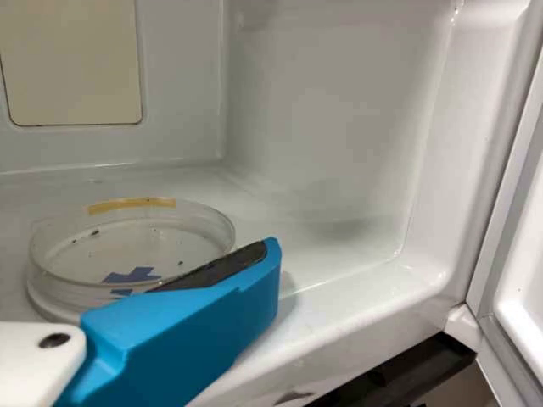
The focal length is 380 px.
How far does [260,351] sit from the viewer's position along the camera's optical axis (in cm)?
15.3

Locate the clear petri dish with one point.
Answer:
(128, 246)

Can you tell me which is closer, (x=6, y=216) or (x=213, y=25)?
(x=6, y=216)

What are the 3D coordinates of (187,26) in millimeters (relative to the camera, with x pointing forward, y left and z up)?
(331, 73, 152)

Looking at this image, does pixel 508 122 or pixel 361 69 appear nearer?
pixel 508 122

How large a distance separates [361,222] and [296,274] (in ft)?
0.21

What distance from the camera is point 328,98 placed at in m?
0.26

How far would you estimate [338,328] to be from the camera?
171 mm

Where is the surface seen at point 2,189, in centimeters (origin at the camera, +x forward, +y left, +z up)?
(29.5, 20.6, 1.0)

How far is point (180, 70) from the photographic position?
342 millimetres

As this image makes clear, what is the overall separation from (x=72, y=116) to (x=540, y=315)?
1.132 ft

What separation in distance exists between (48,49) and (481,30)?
0.974ft

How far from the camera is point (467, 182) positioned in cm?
18.9

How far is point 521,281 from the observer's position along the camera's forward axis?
0.16 m

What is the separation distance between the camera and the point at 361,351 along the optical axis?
0.18 meters

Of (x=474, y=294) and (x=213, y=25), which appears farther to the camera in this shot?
(x=213, y=25)

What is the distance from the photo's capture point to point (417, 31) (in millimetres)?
200

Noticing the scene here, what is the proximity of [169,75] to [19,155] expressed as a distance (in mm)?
142
